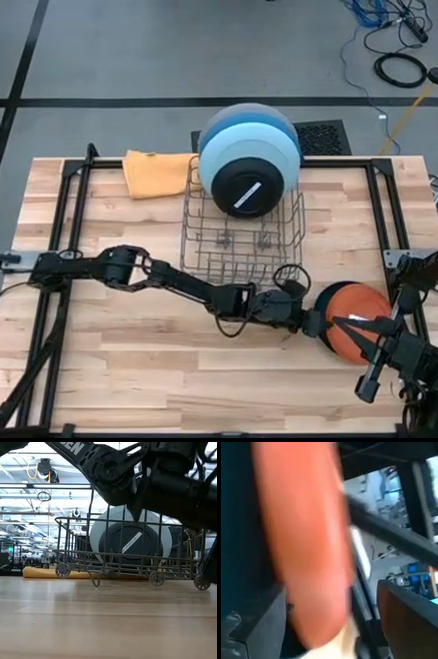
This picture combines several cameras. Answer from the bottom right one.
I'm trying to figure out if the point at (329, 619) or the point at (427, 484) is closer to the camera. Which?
the point at (329, 619)
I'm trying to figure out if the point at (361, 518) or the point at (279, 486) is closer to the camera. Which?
the point at (279, 486)
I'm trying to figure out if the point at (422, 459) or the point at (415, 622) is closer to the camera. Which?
the point at (415, 622)
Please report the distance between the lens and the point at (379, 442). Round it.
76 cm
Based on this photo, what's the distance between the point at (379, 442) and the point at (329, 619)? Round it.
73 cm
